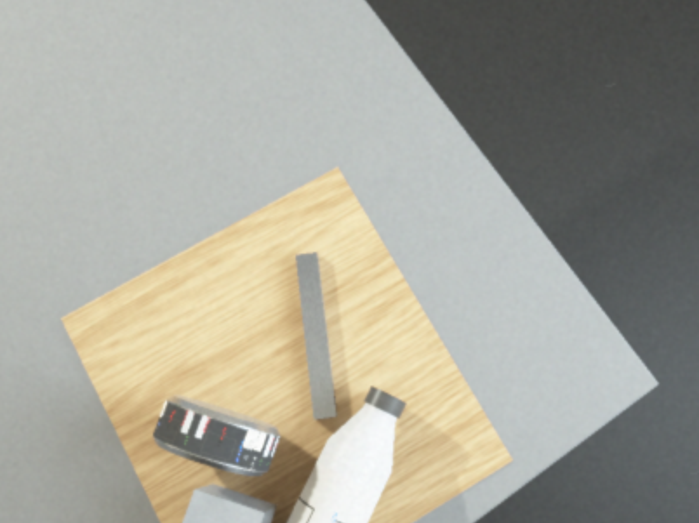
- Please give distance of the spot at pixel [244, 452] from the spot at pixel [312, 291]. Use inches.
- Approx. 5.6 in
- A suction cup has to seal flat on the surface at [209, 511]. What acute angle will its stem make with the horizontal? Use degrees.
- Approx. 90 degrees
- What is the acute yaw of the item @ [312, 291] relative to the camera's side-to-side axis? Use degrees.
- Approx. 83 degrees
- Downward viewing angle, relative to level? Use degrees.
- Approx. 77 degrees
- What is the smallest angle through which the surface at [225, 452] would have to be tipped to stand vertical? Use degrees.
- Approx. 65 degrees
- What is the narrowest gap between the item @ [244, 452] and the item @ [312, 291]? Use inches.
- Approx. 1.2 in
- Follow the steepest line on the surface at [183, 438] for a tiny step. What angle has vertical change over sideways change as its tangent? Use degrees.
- Approx. 17 degrees
